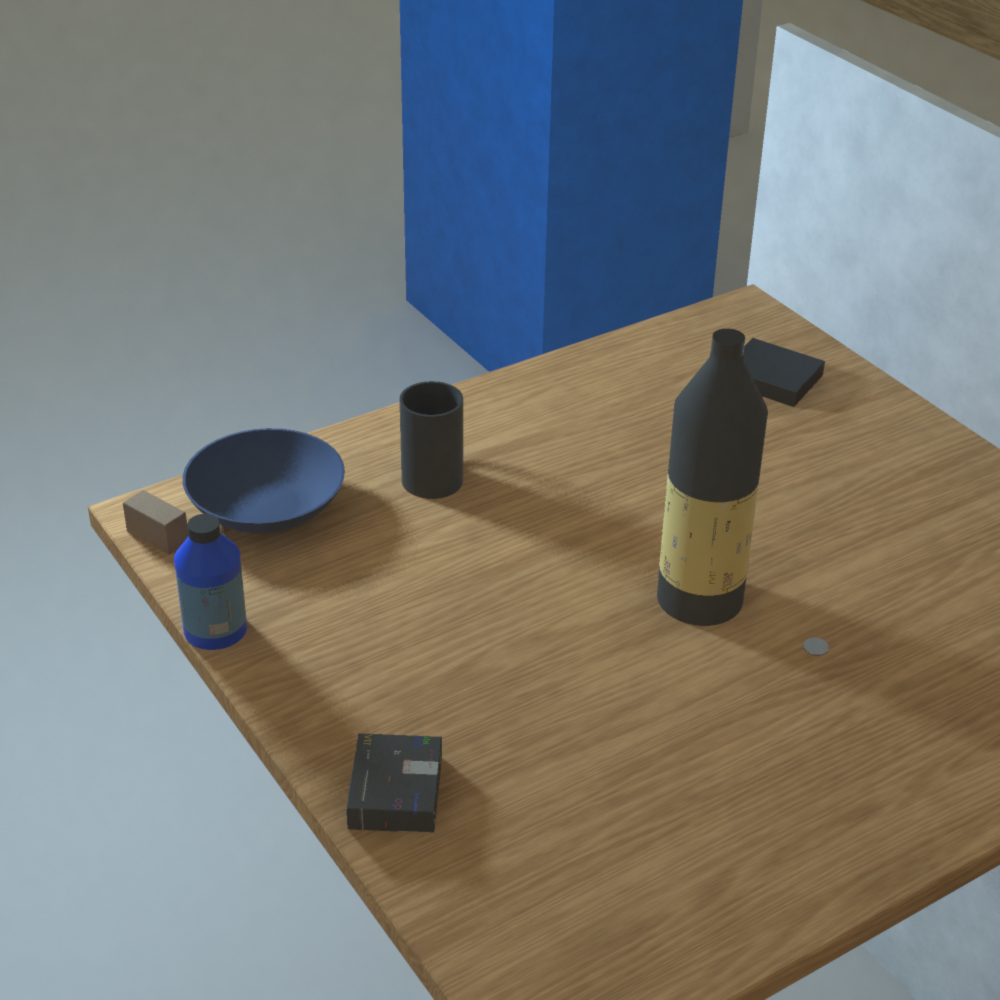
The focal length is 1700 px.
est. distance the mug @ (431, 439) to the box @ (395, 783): 0.45 m.
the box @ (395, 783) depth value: 1.49 m.
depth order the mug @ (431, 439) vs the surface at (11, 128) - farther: The surface at (11, 128).
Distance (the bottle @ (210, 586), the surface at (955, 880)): 0.73 m.
